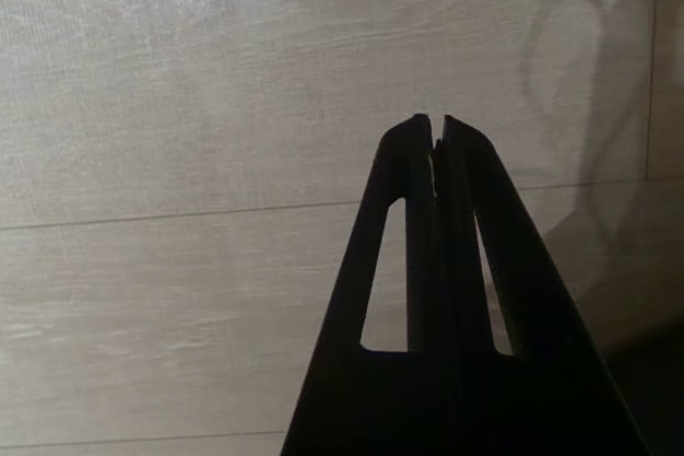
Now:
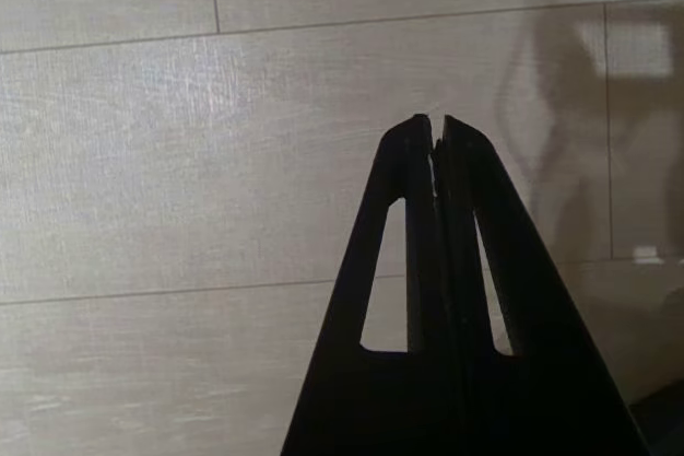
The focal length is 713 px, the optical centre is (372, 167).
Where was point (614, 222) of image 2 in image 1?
[652, 139]
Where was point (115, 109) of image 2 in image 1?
[64, 13]
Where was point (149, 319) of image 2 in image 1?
[127, 247]
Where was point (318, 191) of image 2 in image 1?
[310, 107]
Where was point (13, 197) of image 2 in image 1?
out of view
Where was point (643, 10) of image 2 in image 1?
out of view
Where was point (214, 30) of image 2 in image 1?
out of view
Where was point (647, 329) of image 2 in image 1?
[679, 253]
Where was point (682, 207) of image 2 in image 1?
out of view
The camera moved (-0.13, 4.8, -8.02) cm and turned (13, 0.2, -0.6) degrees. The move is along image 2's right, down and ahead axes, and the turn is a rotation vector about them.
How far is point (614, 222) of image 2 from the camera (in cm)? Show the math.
Match in image 1: (652, 139)
Lens distortion: small
Corrected for the turn = (652, 139) rotated by (-13, -0.2, 0.6) degrees = (653, 305)
Disparity in y = 305 - 222 = 83 px
Pixels from centre = 305 - 167 = 138 px
Depth = (focal length · move down - pixels from centre · move ahead) / disparity = (713 · 4.8 - 138 · (-8.02)) / 83 = (3422.4 - (-1106.76)) / 83 = 4529.16 / 83 = 54.6 cm
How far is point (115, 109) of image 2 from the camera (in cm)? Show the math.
Match in image 1: (64, 13)
Lens distortion: small
Corrected for the turn = (64, 13) rotated by (-13, -0.2, 0.6) degrees = (69, 174)
Disparity in y = 174 - 109 = 65 px
Pixels from centre = 174 - 167 = 7 px
Depth = (focal length · move down - pixels from centre · move ahead) / disparity = (713 · 4.8 - 7 · (-8.02)) / 65 = (3422.4 - (-56.14)) / 65 = 3478.54 / 65 = 53.5 cm
